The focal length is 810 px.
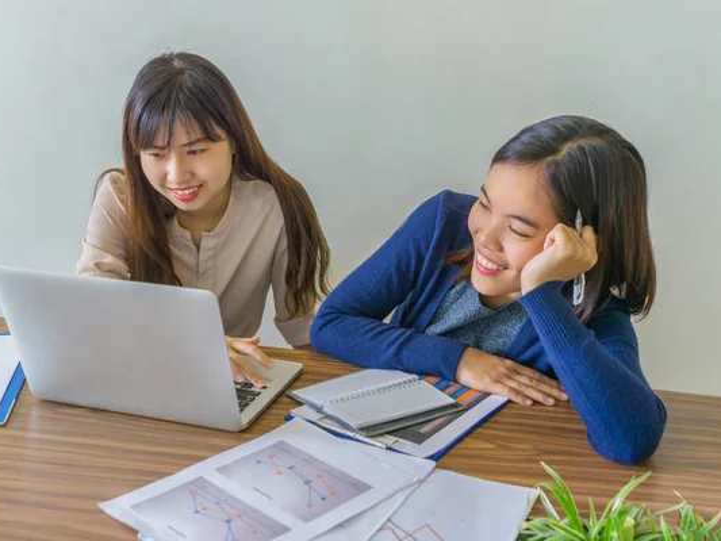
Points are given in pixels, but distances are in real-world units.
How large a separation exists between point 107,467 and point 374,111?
3.94 ft

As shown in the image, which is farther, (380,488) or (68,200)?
(68,200)

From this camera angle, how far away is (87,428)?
3.60 ft

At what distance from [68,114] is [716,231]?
1638mm

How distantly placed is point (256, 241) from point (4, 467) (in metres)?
0.83

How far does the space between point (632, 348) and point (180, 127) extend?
0.88 m

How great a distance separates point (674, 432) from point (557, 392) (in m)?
0.18

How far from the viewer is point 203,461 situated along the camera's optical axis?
101 centimetres

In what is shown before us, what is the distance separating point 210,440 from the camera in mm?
1070

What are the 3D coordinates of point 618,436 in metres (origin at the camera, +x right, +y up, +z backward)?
(0.34, -0.22, -1.09)

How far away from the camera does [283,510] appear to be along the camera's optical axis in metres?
0.90

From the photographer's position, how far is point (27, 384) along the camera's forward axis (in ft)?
4.01

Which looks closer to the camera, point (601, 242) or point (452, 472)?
point (452, 472)

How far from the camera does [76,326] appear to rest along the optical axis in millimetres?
1083

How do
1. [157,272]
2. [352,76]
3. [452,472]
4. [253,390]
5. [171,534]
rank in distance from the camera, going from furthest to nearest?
1. [352,76]
2. [157,272]
3. [253,390]
4. [452,472]
5. [171,534]

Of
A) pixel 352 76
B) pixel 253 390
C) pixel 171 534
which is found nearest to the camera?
pixel 171 534

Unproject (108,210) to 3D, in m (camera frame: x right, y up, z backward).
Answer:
(-0.51, 0.12, -1.62)

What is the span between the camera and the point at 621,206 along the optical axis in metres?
1.27

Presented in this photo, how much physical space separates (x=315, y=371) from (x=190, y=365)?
1.02ft

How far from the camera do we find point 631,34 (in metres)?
1.81

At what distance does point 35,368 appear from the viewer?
115cm

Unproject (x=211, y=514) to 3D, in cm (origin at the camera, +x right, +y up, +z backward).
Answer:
(-16, -27, -88)
